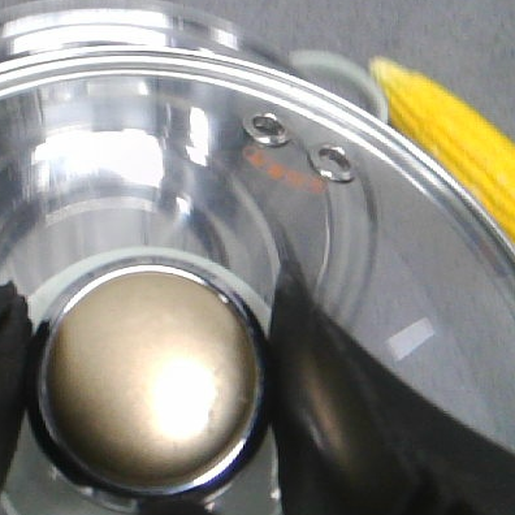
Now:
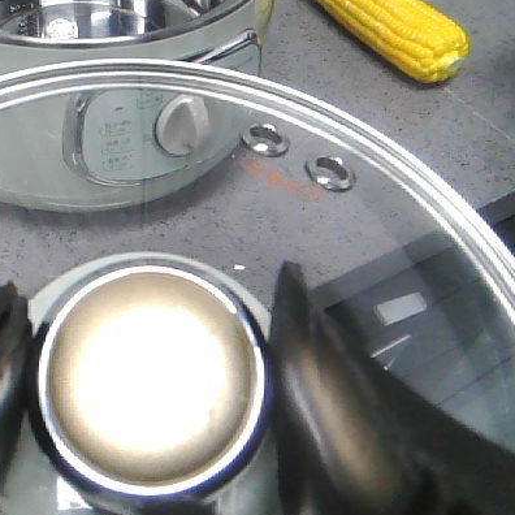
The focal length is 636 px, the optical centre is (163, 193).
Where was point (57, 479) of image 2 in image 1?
moved
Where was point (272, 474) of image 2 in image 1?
moved
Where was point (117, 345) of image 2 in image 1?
moved
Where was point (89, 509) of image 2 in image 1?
moved
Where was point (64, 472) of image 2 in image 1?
moved
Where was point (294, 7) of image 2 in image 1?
hidden
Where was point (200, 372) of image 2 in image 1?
moved
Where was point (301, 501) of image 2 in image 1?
on the gripper
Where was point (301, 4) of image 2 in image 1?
hidden
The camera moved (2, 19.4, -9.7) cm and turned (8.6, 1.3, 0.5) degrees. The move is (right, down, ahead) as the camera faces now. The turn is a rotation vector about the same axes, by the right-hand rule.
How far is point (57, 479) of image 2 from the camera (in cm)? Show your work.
Match in image 1: it moved, so can't triangulate
Depth ≈ 10.3 cm
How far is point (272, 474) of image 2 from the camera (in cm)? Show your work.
Match in image 1: it moved, so can't triangulate
Depth ≈ 10.7 cm
